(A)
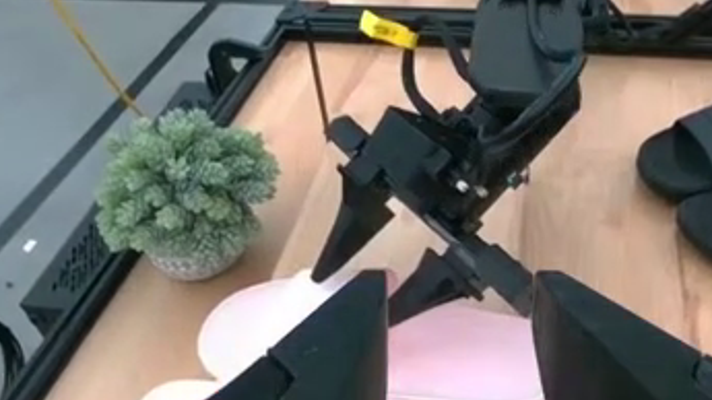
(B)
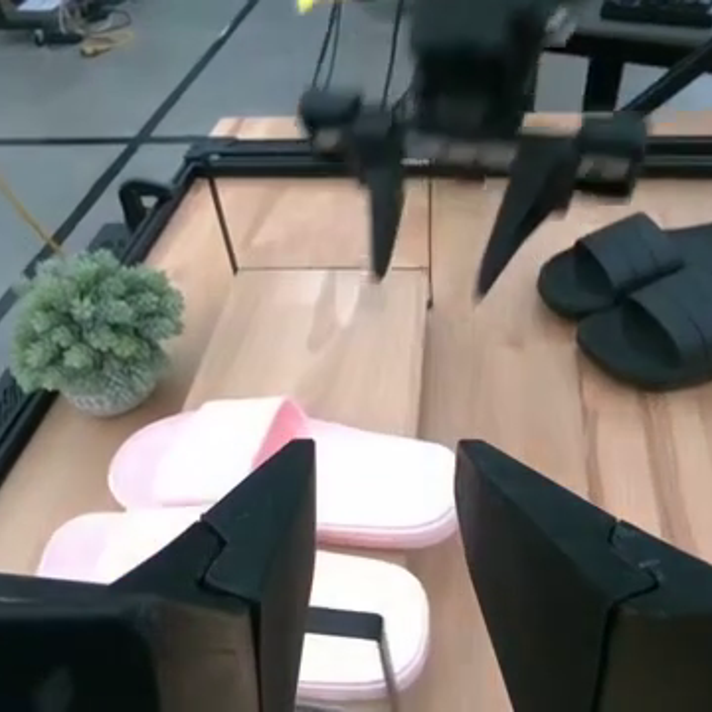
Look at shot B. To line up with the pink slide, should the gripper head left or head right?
left
